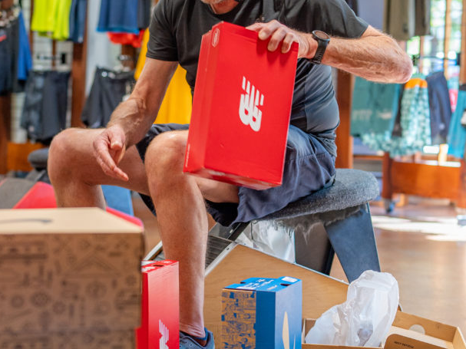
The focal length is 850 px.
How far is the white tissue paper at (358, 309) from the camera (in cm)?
196.2
